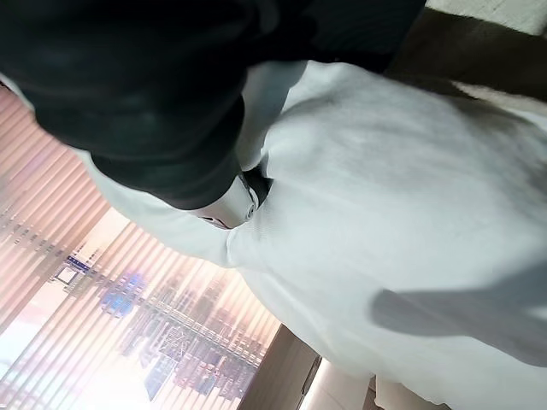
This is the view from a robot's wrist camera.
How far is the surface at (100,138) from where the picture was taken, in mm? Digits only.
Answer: 62
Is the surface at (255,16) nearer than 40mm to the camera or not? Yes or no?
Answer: No.
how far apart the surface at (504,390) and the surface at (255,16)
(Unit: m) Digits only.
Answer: 0.202
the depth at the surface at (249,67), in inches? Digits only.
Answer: 3.2
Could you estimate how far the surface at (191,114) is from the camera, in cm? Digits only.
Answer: 6.2
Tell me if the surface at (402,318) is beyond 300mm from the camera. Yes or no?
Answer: No.
